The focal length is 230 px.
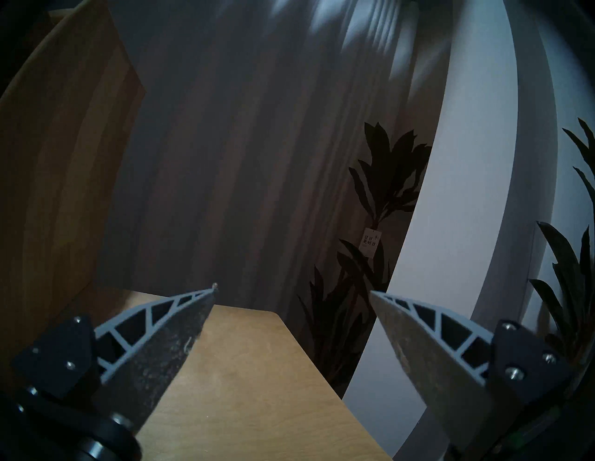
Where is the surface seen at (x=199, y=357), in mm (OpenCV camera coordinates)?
(-143, 195, 321)

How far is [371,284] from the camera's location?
1.020 meters

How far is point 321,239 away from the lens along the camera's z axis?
1228mm

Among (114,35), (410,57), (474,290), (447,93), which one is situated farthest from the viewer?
(410,57)

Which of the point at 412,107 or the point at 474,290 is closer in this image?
the point at 474,290

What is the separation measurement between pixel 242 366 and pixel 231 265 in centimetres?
74.3

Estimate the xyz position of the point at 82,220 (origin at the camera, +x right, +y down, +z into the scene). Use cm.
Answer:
(-32.6, -1.4, 30.0)

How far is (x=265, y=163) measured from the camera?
3.399ft

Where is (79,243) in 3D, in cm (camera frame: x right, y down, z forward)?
(-34.0, 2.2, 30.7)

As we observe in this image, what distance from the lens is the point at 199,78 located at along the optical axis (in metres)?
0.869

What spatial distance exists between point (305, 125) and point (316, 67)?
31.3 centimetres

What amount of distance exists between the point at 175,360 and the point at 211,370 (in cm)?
28.3

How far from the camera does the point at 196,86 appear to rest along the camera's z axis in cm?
87.1

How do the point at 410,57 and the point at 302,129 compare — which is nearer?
the point at 302,129

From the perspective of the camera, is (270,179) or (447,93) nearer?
(447,93)

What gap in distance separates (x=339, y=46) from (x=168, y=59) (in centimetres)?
88.7

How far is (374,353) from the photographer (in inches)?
21.14

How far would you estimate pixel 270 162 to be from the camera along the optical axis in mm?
1042

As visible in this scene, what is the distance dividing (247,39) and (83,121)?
3.342ft

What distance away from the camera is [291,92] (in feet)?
3.396

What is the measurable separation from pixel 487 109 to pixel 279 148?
0.813 m

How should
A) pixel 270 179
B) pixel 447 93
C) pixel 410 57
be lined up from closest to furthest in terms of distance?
pixel 447 93 → pixel 270 179 → pixel 410 57

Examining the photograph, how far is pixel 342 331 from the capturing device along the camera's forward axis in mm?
1054
